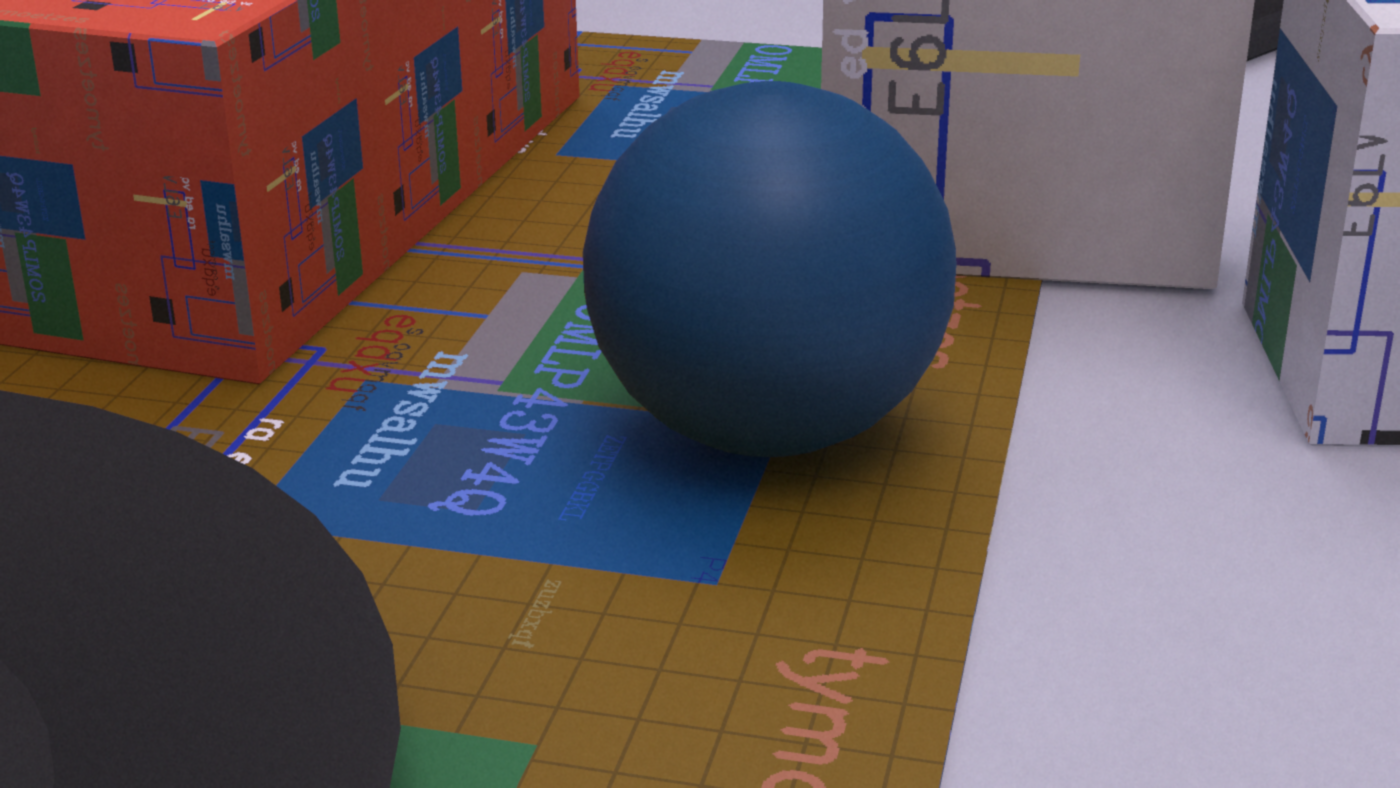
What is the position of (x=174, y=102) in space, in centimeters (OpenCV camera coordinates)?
(-9.7, -5.4, 35.5)

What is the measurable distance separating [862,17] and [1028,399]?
0.287 feet

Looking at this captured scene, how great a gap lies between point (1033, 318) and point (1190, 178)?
4.4 cm

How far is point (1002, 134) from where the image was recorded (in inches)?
15.99

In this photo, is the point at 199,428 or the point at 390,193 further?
the point at 390,193

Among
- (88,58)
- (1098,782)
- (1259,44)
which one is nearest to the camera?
(1098,782)

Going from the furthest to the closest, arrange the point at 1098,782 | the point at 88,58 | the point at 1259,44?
the point at 1259,44
the point at 88,58
the point at 1098,782

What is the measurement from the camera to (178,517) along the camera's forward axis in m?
0.310

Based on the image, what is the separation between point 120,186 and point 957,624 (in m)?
0.180

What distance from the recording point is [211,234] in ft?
1.203

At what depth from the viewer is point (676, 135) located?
0.327 meters

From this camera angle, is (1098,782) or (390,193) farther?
(390,193)

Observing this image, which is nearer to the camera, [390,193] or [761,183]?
[761,183]

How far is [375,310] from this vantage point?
1.346ft

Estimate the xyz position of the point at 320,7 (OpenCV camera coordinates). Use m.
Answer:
(-0.075, -0.076, 0.382)

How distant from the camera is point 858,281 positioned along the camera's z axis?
31.6 cm

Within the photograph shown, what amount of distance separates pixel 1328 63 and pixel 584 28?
28.6 centimetres

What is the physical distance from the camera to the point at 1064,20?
393mm

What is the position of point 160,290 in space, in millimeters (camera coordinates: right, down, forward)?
(-105, -20, 376)

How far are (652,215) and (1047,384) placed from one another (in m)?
0.101

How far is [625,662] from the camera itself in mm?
298

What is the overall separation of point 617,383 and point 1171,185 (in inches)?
4.94

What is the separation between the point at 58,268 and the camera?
1.253 feet
